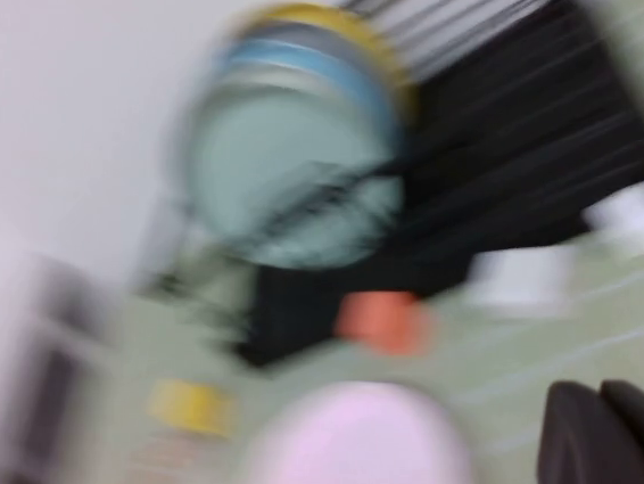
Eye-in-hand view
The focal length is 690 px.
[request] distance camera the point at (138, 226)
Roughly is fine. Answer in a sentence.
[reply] In this image, the depth of the point at (138, 226) is roughly 0.94 meters.
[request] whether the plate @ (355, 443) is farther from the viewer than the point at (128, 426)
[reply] No.
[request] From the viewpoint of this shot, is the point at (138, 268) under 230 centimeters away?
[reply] Yes.
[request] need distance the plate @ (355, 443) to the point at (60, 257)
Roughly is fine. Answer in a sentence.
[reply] The straight-line distance between the plate @ (355, 443) and the point at (60, 257) is 0.65 meters.
